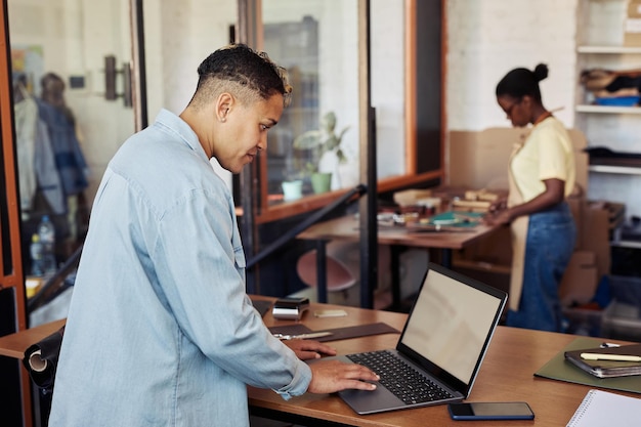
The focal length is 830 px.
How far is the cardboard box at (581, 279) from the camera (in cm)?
525.0
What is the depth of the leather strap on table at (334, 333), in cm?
246.7
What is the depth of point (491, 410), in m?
1.809
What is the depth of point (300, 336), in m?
2.398
